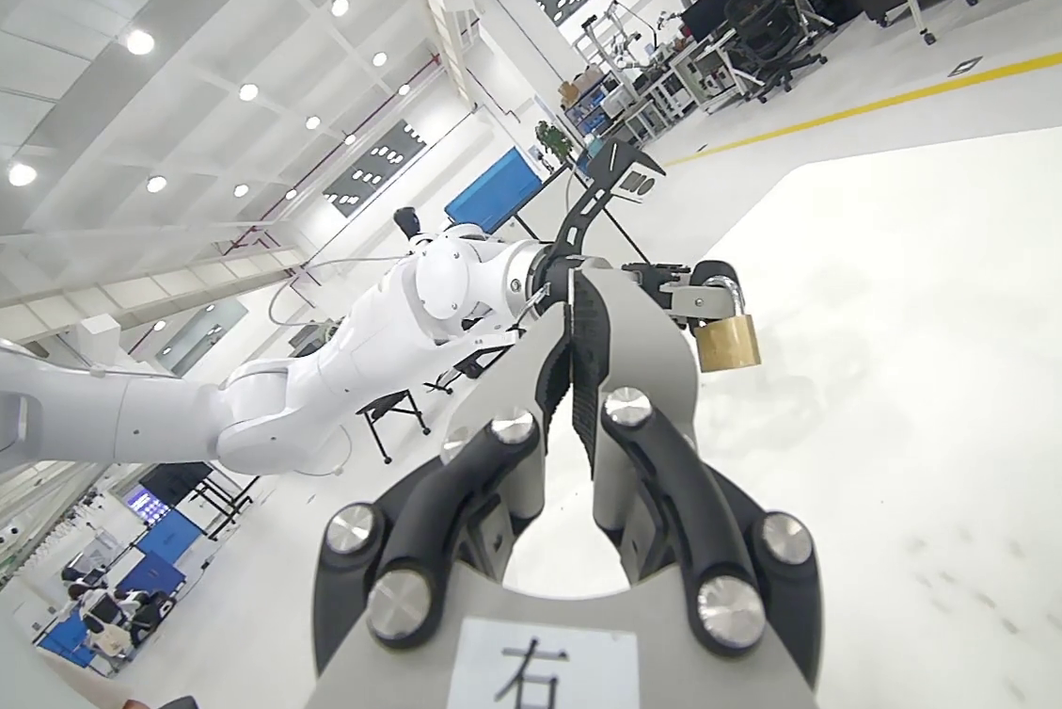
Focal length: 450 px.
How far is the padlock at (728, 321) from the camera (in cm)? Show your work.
Real span ≈ 3.4 cm
Opposite edges: (697, 327), (749, 317)
Apparent span = √((749 − 697)² + (327 − 317)²) = 53 px
Depth = focal length × real span ÷ apparent span = 450 × 3.4 ÷ 53 = 28.9 cm
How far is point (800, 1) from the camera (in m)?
3.948
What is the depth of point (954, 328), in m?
0.270
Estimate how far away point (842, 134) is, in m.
2.346
